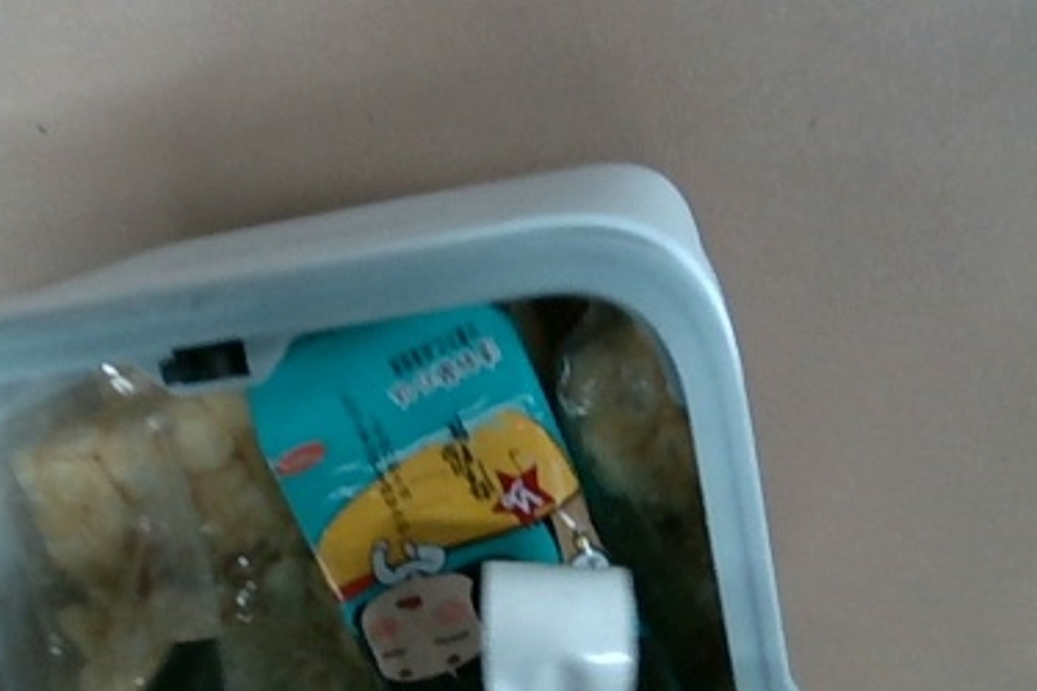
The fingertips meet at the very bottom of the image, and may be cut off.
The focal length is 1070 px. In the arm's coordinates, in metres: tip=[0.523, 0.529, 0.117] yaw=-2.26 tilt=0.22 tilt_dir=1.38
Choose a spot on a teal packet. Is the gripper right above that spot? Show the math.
Teal packet: pixel (407, 432)
Where the gripper would land: (432, 645)
Offset right in the image ≈ -0.005 m
Offset up in the image ≈ 0.035 m
Image right, in the arm's axes = (cos(yaw), sin(yaw)) = (cos(-2.26), sin(-2.26)) = (-0.636, -0.772)
Image up, in the arm's axes = (-sin(yaw), cos(yaw)) = (0.772, -0.636)
Move = offset right * image right + offset up * image up = -0.005 * (-0.636, -0.772) + 0.035 * (0.772, -0.636) = (0.030, -0.018) m
New position = tip + move = (0.523, 0.529) + (0.030, -0.018) = (0.553, 0.511) m
Length of the move = sqrt(0.030^2 + (-0.018)^2) = 0.035 m
Lined up (within 0.02 m)? 0.035 >= 0.02, so no
